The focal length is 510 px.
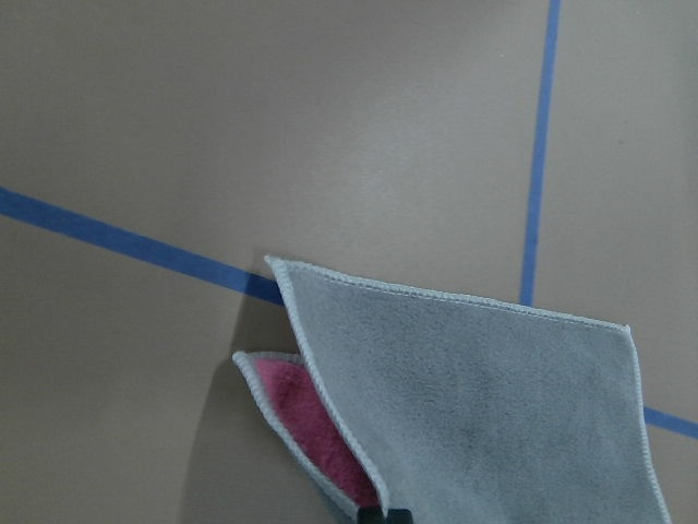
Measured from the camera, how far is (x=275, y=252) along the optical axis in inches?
9.30

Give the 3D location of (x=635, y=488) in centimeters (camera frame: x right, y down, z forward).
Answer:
(16.7, 13.1, 29.3)

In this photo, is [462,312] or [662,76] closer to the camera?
[462,312]

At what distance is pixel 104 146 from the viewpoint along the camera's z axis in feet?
0.699

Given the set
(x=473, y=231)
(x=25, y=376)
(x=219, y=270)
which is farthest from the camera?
(x=473, y=231)

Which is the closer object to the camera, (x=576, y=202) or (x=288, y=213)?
(x=288, y=213)

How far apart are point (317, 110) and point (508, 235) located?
13.3cm

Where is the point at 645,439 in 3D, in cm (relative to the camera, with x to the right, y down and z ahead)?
(17.9, 10.6, 30.5)

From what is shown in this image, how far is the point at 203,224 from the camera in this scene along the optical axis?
225mm

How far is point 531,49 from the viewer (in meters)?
0.342

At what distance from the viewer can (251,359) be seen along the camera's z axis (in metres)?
0.216

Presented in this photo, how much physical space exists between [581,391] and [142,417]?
0.769 feet

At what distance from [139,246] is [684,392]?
0.351m

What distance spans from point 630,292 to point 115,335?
1.022 feet

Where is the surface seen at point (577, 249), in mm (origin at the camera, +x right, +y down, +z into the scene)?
(146, -9, 323)

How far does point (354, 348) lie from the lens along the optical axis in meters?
0.236

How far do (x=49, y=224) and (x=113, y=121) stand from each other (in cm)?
5.2

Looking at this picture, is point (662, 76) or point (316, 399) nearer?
point (316, 399)

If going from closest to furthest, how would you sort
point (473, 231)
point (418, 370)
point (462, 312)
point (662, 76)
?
1. point (418, 370)
2. point (462, 312)
3. point (473, 231)
4. point (662, 76)

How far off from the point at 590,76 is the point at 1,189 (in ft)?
1.202

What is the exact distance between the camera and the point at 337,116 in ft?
0.870

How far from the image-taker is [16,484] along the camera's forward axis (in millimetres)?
179

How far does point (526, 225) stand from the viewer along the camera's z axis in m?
0.308
